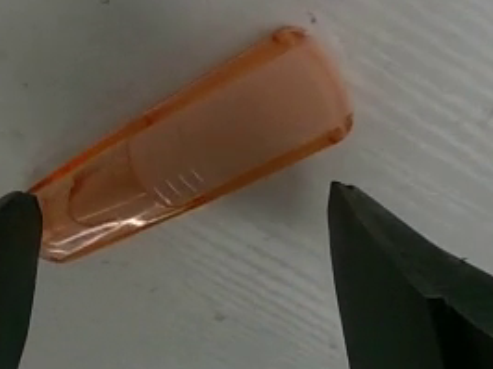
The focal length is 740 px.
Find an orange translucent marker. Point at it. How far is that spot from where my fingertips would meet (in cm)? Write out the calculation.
Where the fingertips would meet: pixel (183, 204), depth ~ 14.9 cm
Orange translucent marker: pixel (197, 145), depth ~ 15.8 cm
Ahead = object depth - fingertip depth = 15.8 - 14.9 = 0.9 cm
Right of the fingertips ~ 0.3 cm
Down from the fingertips ~ -1.1 cm
Straight-line distance = sqrt(ahead**2 + right**2 + down**2) = sqrt(0.9**2 + 0.3**2 + (-1.1)**2) = 1.5 cm
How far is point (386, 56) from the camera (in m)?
0.159
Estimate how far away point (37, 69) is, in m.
0.173
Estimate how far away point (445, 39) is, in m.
0.156
